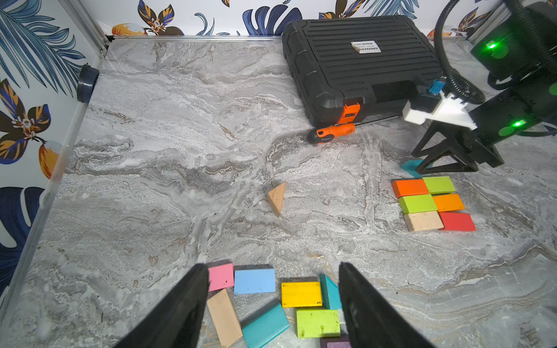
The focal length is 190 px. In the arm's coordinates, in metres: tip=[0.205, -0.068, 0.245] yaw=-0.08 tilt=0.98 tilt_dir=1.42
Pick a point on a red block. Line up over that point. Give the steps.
Red block: at (457, 221)
Spot straight below the gripper: (259, 277)
Offset right in the image ≈ 0.358 m
Offset up in the image ≈ 0.080 m
Image right, in the arm's axes = (cos(yaw), sin(yaw)) = (cos(-0.08), sin(-0.08)) = (0.997, -0.080)
Image up, in the arm's axes = (-sin(yaw), cos(yaw)) = (0.080, 0.997)
Move = offset right * image right + offset up * image up = 0.358 * (0.997, -0.080) + 0.080 * (0.080, 0.997) = (0.363, 0.051) m
New position = tip + move = (0.205, -0.068) + (0.363, 0.051) = (0.568, -0.017) m
Length of the move = sqrt(0.363^2 + 0.051^2) = 0.367 m
Lined up before moving (within 0.02 m)? 0.367 >= 0.02, so no
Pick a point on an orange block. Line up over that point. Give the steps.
Orange block: at (405, 187)
Spot straight below the gripper: (259, 277)
Offset right in the image ≈ 0.278 m
Offset up in the image ≈ 0.141 m
Image right, in the arm's axes = (cos(yaw), sin(yaw)) = (cos(-0.08), sin(-0.08)) = (0.997, -0.080)
Image up, in the arm's axes = (-sin(yaw), cos(yaw)) = (0.080, 0.997)
Move = offset right * image right + offset up * image up = 0.278 * (0.997, -0.080) + 0.141 * (0.080, 0.997) = (0.288, 0.118) m
New position = tip + move = (0.205, -0.068) + (0.288, 0.118) = (0.493, 0.050) m
Length of the move = sqrt(0.288^2 + 0.118^2) = 0.311 m
Lined up before moving (within 0.02 m)? 0.311 >= 0.02, so no
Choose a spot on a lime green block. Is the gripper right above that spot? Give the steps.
Lime green block: at (318, 322)
Spot straight below the gripper: (259, 277)
Offset right in the image ≈ 0.083 m
Offset up in the image ≈ -0.052 m
Image right, in the arm's axes = (cos(yaw), sin(yaw)) = (cos(-0.08), sin(-0.08)) = (0.997, -0.080)
Image up, in the arm's axes = (-sin(yaw), cos(yaw)) = (0.080, 0.997)
Move = offset right * image right + offset up * image up = 0.083 * (0.997, -0.080) + (-0.052) * (0.080, 0.997) = (0.079, -0.058) m
New position = tip + move = (0.205, -0.068) + (0.079, -0.058) = (0.284, -0.126) m
Length of the move = sqrt(0.079^2 + (-0.058)^2) = 0.098 m
Lined up (within 0.02 m)? 0.098 >= 0.02, so no
